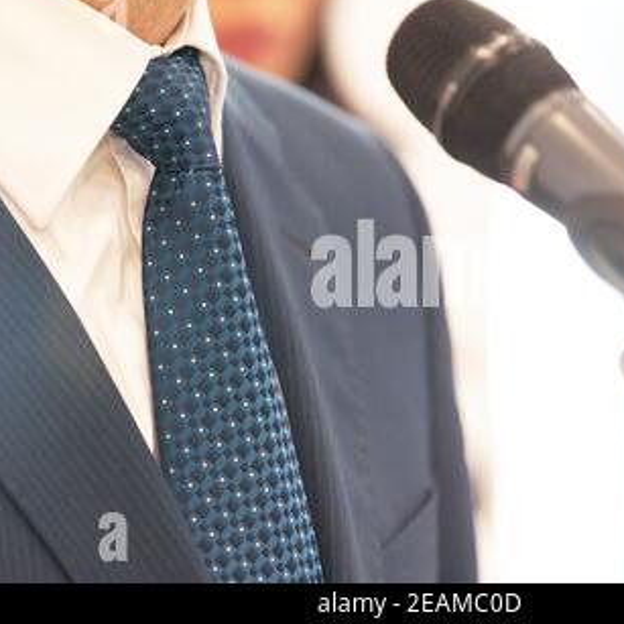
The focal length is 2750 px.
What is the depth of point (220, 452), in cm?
111.7
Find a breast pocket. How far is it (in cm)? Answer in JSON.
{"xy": [415, 545], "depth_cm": 126.1}
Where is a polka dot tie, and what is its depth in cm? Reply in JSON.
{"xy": [212, 346], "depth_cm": 113.3}
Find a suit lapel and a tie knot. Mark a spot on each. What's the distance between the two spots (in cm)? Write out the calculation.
Suit lapel: at (305, 342), depth ≈ 122.2 cm
Tie knot: at (171, 114), depth ≈ 115.5 cm
Difference in the image plane ≈ 11.1 cm
Depth difference = 122.2 − 115.5 = 6.7 cm
Straight-line distance = √(difference in the image plane² + depth difference²) = √(11.1² + 6.7²) = 13.0 cm
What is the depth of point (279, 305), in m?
1.217
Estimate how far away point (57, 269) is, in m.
1.126
